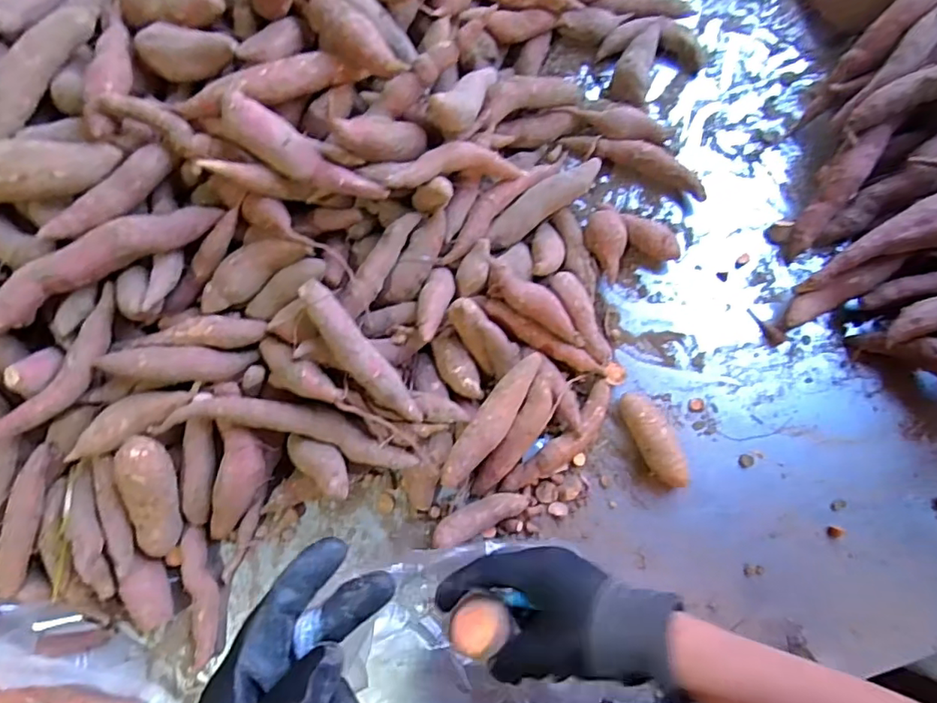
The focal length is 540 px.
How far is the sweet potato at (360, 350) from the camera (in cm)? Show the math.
Edge pixels: (300, 286), (414, 421)
Physical span ≈ 15.0 cm
Apparent span = √((414 − 300)² + (421 − 286)²) = 177 px
Depth = focal length × physical span / apparent span = 540 × 15.0 / 177 = 45.8 cm
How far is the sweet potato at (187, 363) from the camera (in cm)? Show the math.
Edge pixels: (94, 363), (251, 363)
Physical span ≈ 13.6 cm
Apparent span = 251 − 94 = 157 px
Depth = focal length × physical span / apparent span = 540 × 13.6 / 157 = 46.8 cm
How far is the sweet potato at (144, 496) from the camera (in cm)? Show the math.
Edge pixels: (132, 436), (167, 555)
Physical span ≈ 10.9 cm
Apparent span = √((167 − 132)² + (555 − 436)²) = 124 px
Depth = focal length × physical span / apparent span = 540 × 10.9 / 124 = 47.5 cm
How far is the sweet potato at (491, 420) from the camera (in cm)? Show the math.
Edge pixels: (538, 352), (445, 488)
Physical span ≈ 15.0 cm
Apparent span = √((538 − 445)² + (488 − 352)²) = 165 px
Depth = focal length × physical span / apparent span = 540 × 15.0 / 165 = 49.1 cm
